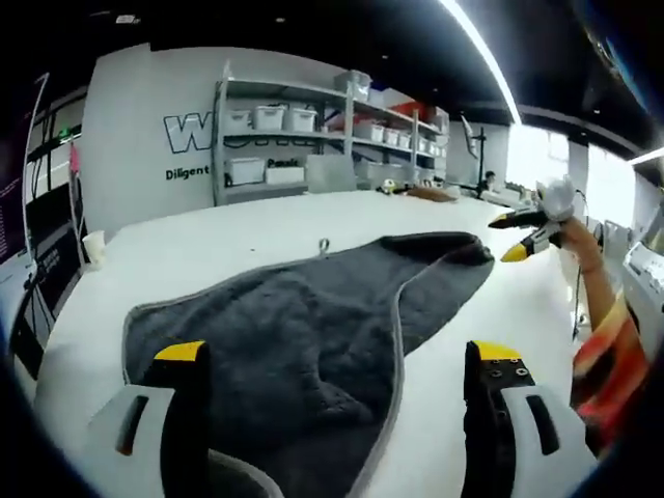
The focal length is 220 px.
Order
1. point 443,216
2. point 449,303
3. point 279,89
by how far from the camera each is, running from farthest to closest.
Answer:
point 279,89, point 443,216, point 449,303

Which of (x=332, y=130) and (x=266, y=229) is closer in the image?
(x=266, y=229)

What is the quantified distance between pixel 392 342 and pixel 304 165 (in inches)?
115.77

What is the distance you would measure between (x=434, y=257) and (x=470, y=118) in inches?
241.76

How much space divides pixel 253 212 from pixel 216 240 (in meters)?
0.31

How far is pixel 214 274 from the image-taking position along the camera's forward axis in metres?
0.34

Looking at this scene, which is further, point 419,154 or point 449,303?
point 419,154

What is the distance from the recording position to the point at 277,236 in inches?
21.18

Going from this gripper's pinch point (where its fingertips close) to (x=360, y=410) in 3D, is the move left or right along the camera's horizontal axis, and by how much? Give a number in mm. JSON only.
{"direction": "right", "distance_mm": 21}

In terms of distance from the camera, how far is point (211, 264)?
381 mm

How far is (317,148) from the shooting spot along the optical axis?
9.770 ft

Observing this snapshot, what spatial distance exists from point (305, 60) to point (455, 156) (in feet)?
14.35

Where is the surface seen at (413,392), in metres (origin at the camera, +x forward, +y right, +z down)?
(0.163, 0.071, 0.134)

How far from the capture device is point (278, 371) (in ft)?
0.55

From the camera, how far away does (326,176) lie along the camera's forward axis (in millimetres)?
1954

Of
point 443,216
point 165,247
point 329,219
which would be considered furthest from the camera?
point 443,216

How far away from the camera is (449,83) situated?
2.87 meters

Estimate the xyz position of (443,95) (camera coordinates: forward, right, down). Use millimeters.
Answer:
(3497, 2323, -3307)

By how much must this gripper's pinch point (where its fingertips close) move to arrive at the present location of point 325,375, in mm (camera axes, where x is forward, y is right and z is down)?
(43, -7, 58)

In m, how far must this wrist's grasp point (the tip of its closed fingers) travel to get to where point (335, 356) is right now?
0.08

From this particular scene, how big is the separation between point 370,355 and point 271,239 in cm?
40.6

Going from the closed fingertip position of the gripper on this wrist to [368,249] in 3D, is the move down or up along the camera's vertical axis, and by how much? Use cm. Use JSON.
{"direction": "up", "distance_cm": 4.8}

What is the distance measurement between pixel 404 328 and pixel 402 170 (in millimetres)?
3562

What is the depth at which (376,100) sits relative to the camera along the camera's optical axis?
2.63 metres

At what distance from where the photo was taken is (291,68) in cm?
220.8

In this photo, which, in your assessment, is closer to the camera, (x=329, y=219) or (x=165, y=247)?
(x=165, y=247)

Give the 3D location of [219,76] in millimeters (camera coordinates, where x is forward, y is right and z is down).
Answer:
(1733, -1399, -2059)
